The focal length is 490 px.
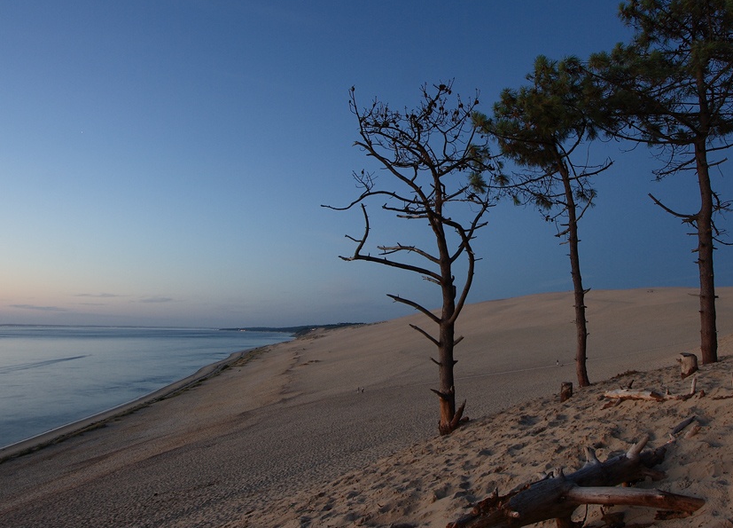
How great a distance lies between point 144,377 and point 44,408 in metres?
9.97

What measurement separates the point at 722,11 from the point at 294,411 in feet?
43.3

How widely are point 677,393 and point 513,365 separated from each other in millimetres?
12487

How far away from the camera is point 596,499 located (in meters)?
3.58

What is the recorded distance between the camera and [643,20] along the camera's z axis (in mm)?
9769

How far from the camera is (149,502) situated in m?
7.14

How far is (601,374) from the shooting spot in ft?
47.0

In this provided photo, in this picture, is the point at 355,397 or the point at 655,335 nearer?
the point at 355,397

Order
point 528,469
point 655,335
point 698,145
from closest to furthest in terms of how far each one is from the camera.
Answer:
point 528,469
point 698,145
point 655,335

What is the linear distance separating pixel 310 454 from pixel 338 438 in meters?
1.05

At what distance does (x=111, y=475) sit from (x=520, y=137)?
10489mm

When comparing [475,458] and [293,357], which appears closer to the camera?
[475,458]

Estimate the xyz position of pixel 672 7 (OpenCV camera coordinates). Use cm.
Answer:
(602, -504, 940)

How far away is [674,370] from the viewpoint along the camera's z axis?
9.13 metres

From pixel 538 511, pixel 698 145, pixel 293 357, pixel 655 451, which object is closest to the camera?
pixel 538 511

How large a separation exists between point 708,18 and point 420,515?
404 inches

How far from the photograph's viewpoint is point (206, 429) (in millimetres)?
12334

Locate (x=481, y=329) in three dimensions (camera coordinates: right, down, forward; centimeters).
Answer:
(778, 443, 3278)

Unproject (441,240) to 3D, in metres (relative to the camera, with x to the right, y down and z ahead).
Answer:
(1.30, -0.40, 8.37)

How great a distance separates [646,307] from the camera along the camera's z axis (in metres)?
29.7

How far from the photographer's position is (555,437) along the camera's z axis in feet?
20.5

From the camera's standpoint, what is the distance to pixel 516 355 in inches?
832
